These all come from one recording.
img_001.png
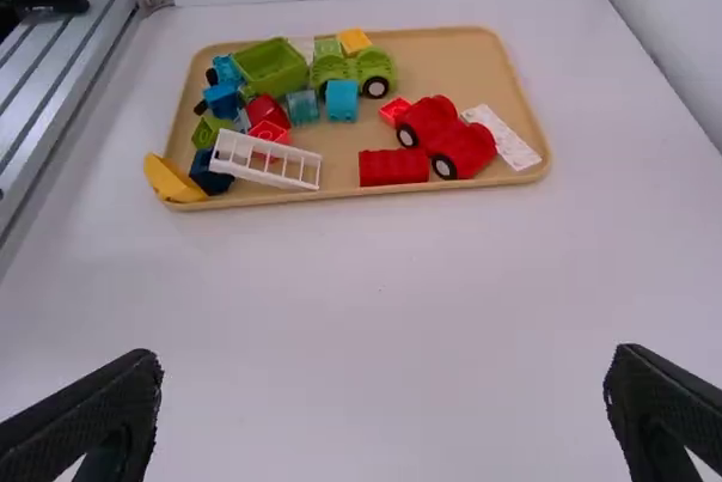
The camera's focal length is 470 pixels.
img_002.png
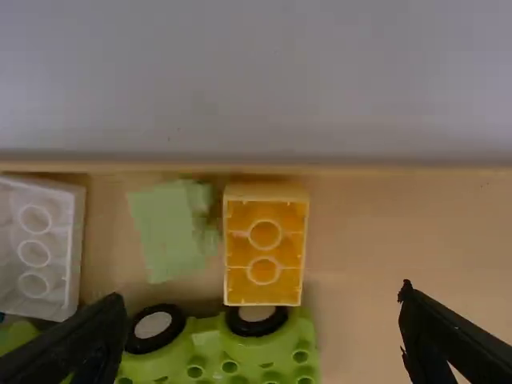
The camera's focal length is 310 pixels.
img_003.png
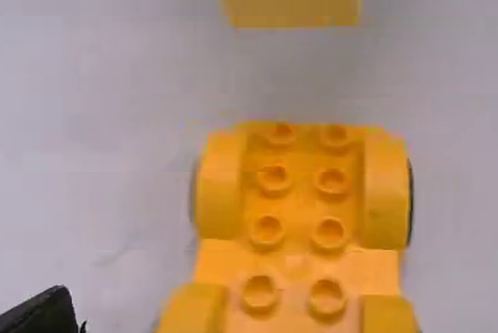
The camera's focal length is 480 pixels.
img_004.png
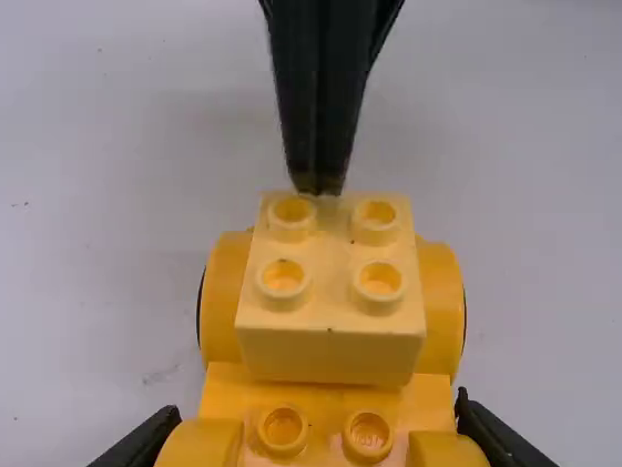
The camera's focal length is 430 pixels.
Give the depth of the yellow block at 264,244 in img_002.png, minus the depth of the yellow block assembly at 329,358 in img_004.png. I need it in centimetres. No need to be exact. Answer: 5 cm
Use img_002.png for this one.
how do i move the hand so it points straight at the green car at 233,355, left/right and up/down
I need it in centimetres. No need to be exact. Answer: 1 cm left, 5 cm down
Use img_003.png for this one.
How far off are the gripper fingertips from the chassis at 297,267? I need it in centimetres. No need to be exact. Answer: 2 cm
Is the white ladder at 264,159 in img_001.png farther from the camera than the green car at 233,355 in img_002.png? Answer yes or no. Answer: yes
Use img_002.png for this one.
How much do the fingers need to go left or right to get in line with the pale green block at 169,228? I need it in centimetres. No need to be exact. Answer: 4 cm left
